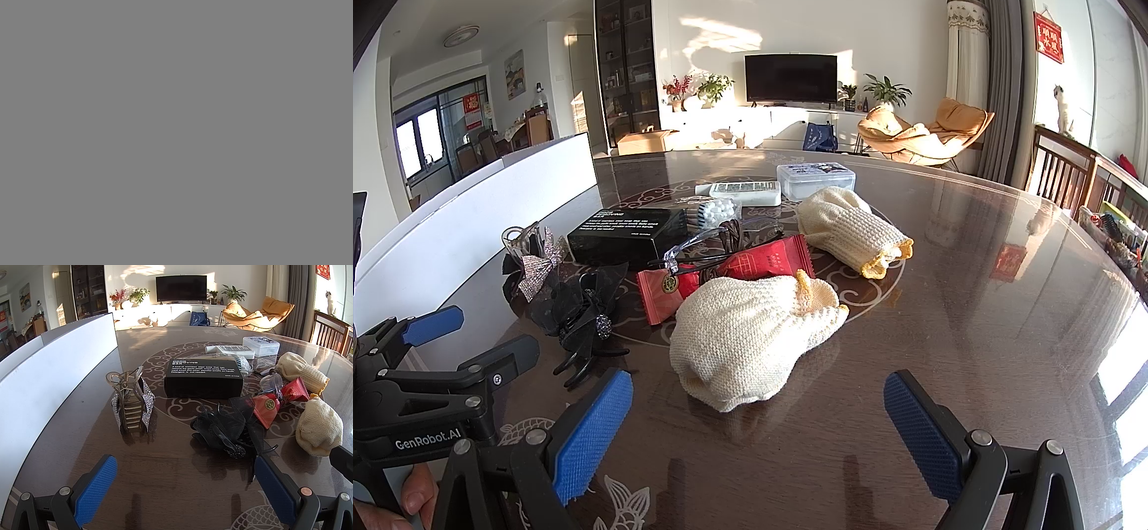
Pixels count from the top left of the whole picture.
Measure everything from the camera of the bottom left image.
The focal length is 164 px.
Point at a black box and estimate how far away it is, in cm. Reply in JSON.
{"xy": [204, 379], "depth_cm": 21.4}
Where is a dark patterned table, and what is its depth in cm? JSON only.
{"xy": [178, 471], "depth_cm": 14.9}
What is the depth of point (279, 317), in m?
1.63
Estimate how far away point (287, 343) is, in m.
0.49
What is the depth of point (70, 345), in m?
0.23
